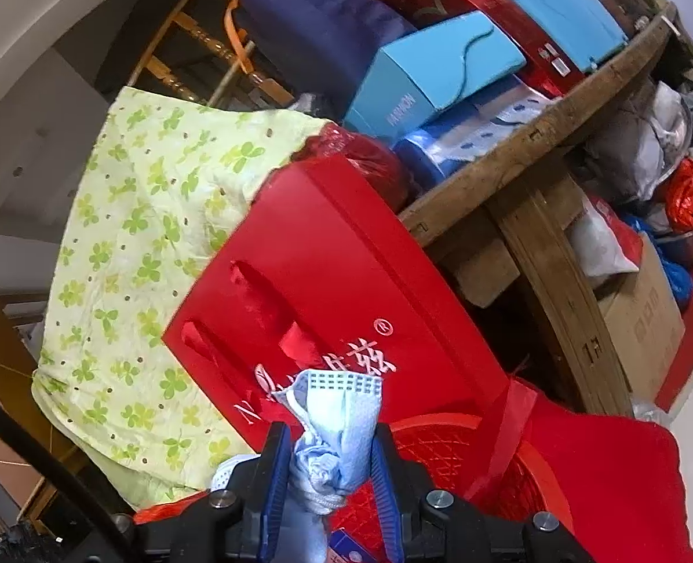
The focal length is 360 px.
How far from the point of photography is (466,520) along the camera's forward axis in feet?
0.209

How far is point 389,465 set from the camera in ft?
0.292

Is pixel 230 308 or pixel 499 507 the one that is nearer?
pixel 499 507

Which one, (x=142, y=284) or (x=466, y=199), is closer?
(x=466, y=199)

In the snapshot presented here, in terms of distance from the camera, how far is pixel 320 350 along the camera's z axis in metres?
0.297

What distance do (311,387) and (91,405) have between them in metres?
1.327

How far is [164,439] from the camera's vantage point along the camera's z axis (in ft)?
3.167

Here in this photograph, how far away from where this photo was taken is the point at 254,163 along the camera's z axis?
0.636 meters

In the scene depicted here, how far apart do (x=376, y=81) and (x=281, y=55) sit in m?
0.266

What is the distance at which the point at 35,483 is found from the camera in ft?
2.522

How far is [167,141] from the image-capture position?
0.941 m

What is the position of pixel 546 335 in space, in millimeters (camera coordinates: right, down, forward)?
(283, 65, 443)

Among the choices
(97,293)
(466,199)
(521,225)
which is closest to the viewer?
(466,199)

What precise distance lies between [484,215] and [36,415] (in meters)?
1.576

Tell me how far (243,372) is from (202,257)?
0.556m

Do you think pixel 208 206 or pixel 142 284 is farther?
pixel 142 284

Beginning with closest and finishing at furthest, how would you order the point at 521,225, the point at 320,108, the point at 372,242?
the point at 372,242, the point at 521,225, the point at 320,108

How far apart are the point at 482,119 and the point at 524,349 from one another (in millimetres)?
347

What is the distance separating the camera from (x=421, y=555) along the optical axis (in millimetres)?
58

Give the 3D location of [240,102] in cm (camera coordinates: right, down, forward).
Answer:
(-40.4, -72.9, 125.1)

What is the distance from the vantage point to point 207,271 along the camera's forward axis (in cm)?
31.6

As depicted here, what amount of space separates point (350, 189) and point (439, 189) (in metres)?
0.167

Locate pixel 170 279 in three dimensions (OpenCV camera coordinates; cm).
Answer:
(-57.8, -2.1, 108.0)
